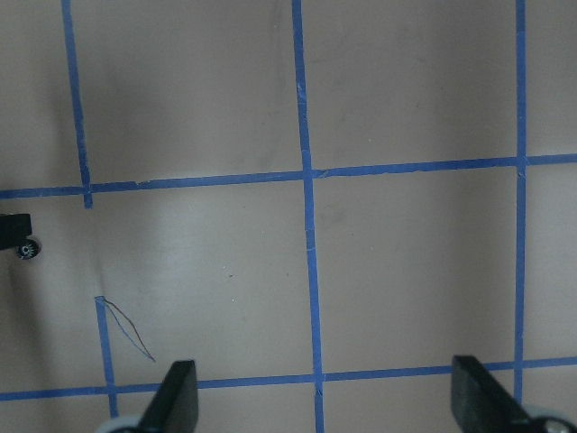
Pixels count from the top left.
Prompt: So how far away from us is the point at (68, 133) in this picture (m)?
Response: 0.458

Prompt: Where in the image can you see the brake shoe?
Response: Not visible.

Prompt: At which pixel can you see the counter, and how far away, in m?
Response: (415, 271), 0.482 metres

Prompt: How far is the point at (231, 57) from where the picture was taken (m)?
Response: 0.448

